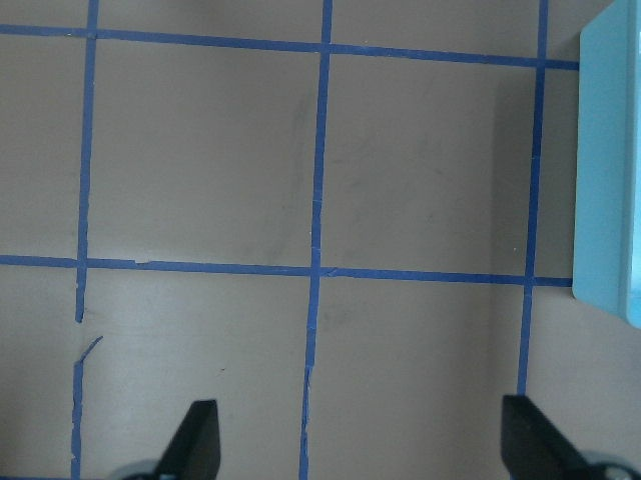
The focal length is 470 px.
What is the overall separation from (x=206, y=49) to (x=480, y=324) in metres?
0.417

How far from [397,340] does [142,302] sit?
0.907ft

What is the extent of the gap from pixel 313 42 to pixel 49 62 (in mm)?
275

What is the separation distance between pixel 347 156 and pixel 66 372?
37.7 centimetres

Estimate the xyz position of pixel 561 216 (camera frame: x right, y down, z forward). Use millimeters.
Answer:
(264, -26, 514)

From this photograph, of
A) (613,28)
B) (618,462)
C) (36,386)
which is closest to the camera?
(613,28)

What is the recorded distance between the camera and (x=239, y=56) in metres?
0.489

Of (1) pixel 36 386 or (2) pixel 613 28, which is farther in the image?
(1) pixel 36 386

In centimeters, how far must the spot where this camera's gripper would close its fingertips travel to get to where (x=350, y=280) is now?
34.5

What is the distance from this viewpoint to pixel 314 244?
0.501m

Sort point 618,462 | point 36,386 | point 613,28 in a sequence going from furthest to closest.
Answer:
point 618,462 > point 36,386 > point 613,28

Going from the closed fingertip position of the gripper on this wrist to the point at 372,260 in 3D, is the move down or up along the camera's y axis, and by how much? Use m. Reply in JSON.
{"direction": "up", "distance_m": 0.035}

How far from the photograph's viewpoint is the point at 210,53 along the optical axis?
0.488 m

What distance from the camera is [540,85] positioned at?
1.663 feet

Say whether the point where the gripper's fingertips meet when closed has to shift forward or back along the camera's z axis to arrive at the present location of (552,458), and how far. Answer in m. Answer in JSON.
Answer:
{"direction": "back", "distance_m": 0.048}

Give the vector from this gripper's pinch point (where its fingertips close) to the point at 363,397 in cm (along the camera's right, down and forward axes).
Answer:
(3.3, 11.5, 35.0)

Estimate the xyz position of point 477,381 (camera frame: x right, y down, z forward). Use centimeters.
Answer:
(17.1, 15.7, 51.7)

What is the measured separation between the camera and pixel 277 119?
49.4 cm

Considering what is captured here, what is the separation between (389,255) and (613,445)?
34.0 cm

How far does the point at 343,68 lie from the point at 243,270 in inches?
9.45

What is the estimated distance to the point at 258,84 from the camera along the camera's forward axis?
0.491 m

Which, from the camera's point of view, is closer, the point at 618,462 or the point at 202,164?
the point at 202,164

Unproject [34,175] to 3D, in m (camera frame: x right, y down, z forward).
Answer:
(-0.300, -0.067, 0.484)

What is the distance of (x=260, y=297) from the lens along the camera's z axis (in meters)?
0.501

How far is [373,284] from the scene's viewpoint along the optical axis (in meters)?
0.506

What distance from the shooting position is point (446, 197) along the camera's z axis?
0.507 meters

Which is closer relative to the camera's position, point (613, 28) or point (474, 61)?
point (613, 28)
